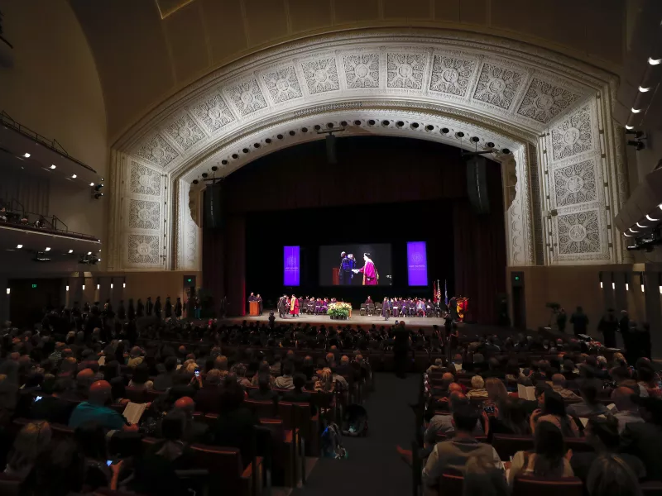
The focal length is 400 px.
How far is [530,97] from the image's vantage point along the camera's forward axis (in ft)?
45.3

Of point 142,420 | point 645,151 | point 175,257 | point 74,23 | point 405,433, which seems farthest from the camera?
point 175,257

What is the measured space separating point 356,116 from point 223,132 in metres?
5.99

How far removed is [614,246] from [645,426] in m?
11.6

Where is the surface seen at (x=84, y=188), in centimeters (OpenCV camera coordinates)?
(-1004, -241, 1584)

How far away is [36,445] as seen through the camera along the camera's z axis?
2.22 metres

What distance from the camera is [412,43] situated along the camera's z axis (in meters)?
13.6

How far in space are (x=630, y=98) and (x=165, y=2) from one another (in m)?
14.9

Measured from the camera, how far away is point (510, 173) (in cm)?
1595

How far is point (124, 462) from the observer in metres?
2.67

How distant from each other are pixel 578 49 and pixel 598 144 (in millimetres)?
2898

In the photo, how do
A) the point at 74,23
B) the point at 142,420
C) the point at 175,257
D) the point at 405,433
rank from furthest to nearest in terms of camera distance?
the point at 175,257
the point at 74,23
the point at 405,433
the point at 142,420

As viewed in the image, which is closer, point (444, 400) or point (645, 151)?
point (444, 400)

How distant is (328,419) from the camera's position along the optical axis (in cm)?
521

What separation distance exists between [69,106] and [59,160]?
3052mm

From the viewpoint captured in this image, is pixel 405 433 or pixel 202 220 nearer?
pixel 405 433

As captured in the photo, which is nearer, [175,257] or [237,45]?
[237,45]

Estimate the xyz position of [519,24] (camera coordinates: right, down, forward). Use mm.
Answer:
(5796, -6907, 12456)

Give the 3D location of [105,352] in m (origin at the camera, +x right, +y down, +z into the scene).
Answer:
(-4.04, 1.87, 6.96)

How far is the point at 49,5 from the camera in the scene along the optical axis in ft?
44.2

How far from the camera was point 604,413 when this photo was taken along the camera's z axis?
142 inches

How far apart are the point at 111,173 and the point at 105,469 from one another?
17.2m

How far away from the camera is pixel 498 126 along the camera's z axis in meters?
15.1
